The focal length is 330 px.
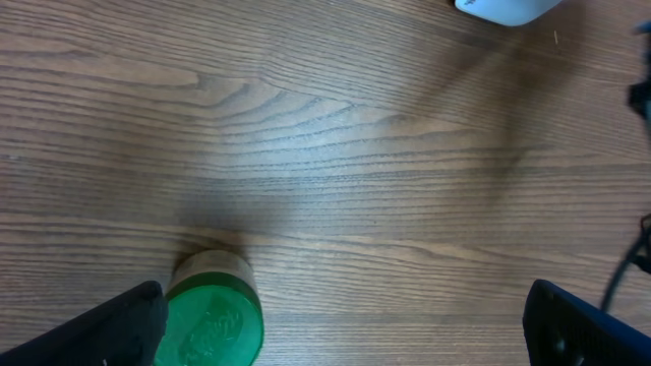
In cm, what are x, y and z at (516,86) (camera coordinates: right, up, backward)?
(20.0, 10.2, -34.7)

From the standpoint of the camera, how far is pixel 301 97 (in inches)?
11.21

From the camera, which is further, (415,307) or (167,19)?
(415,307)

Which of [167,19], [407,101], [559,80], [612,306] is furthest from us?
[612,306]

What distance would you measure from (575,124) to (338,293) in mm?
328

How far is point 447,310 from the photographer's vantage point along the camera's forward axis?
0.340 m

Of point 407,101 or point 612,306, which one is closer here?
point 407,101

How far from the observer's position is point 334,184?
0.297 meters

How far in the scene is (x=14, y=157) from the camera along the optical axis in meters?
0.231

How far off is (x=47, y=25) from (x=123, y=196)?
130 millimetres

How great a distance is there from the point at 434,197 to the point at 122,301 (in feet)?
0.957

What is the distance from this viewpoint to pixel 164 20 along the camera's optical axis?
9.92 inches

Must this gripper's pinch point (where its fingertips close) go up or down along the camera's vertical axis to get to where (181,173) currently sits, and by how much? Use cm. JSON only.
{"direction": "up", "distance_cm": 4.2}

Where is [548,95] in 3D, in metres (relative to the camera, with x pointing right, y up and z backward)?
(0.243, 0.097, -0.360)

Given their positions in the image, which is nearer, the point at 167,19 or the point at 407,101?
the point at 167,19

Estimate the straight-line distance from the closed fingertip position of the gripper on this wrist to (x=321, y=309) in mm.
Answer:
222

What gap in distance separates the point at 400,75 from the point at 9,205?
325 mm

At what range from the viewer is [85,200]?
0.245 metres

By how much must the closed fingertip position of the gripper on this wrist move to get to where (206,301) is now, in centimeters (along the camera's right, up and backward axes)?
(-6.9, -3.5, -9.6)

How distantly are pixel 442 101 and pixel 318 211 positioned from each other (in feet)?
0.536

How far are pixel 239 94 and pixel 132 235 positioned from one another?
139 millimetres

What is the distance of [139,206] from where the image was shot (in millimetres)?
255

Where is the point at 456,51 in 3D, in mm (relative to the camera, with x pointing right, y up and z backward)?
(127, 130, -324)

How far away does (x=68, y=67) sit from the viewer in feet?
0.776

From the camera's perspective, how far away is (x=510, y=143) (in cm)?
34.9

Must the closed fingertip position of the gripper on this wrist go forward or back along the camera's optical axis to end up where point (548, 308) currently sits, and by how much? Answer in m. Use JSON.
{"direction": "back", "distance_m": 0.025}

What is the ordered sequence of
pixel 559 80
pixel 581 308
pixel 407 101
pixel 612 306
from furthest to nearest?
pixel 612 306 > pixel 559 80 > pixel 407 101 > pixel 581 308
